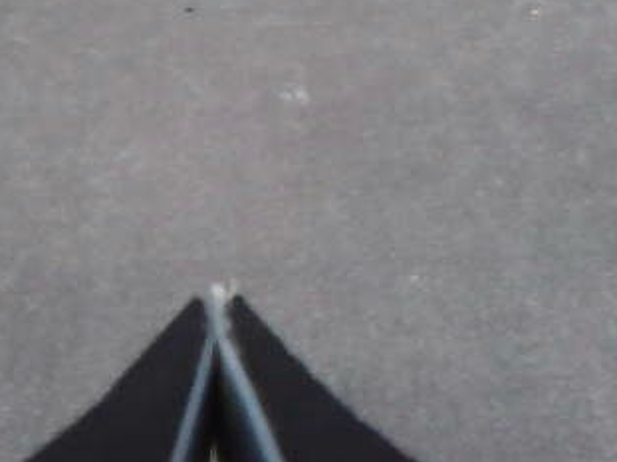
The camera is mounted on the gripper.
Depth estimate for point (231,282), please. 31.3 cm
What's the range from the camera to point (461,310)? 30.9 cm
What depth would a depth sensor at the camera report for point (237,262)? 32.1 cm
